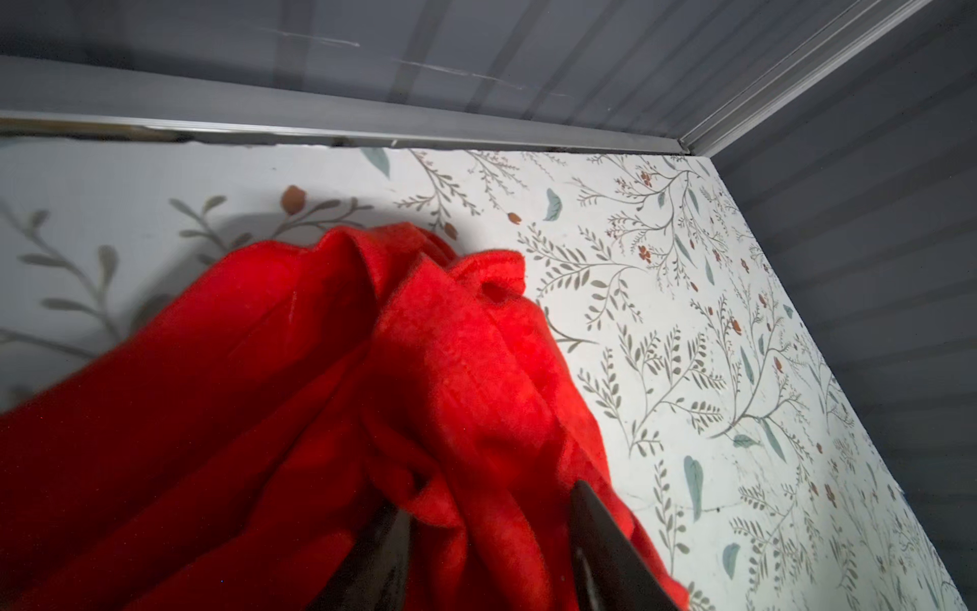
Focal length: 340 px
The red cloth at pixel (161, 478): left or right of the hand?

left

